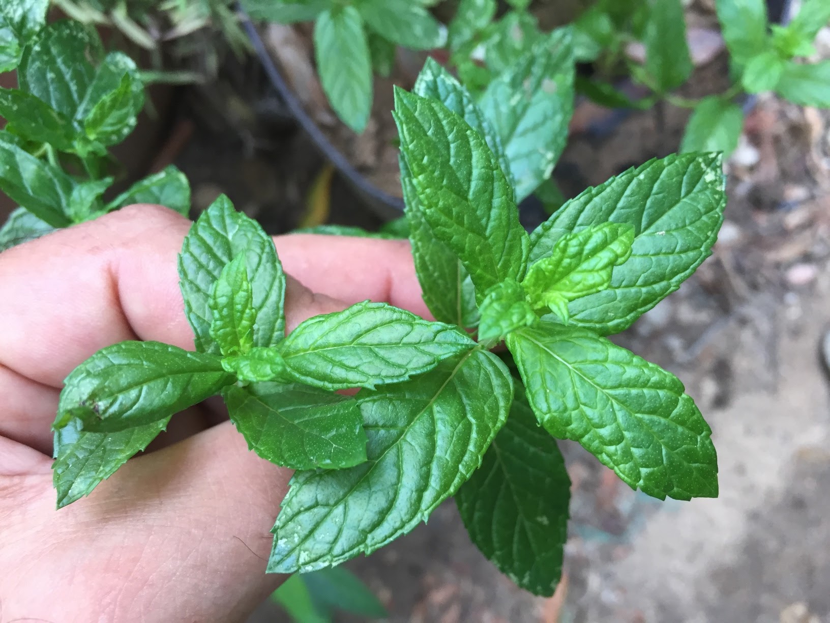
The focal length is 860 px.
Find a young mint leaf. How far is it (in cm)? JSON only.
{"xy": [396, 464], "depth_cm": 16.2}
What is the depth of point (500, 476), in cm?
20.3
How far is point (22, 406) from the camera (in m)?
0.193
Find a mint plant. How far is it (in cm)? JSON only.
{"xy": [433, 365], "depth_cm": 15.7}
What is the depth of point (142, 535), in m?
0.172
